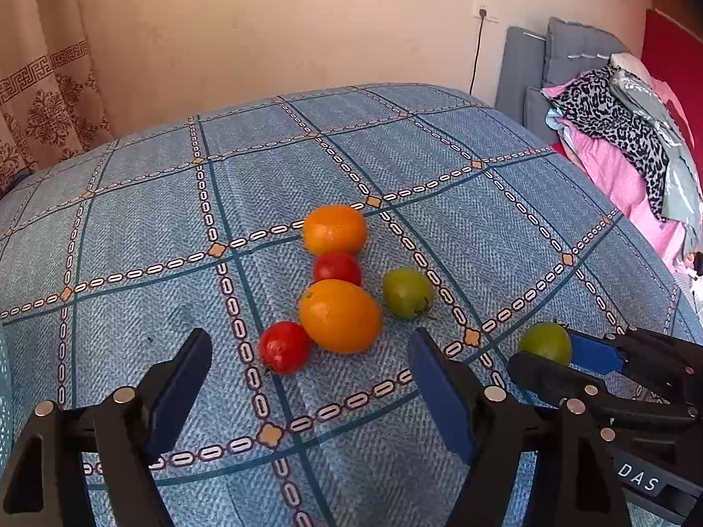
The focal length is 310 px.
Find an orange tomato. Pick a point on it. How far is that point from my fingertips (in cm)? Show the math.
Where the fingertips would meet: at (306, 333), depth ≈ 13.1 cm
Orange tomato: at (342, 318), depth ≈ 14.0 cm
Ahead = object depth − fingertip depth = 14.0 − 13.1 = 0.9 cm
Right of the fingertips ≈ 1.6 cm
Down from the fingertips ≈ -0.4 cm
Total distance = √(ahead² + right² + down²) = √(0.9² + 1.6² + (-0.4)²) = 1.9 cm
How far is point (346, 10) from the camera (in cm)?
79.7
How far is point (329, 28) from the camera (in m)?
0.835
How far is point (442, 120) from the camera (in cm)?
33.1
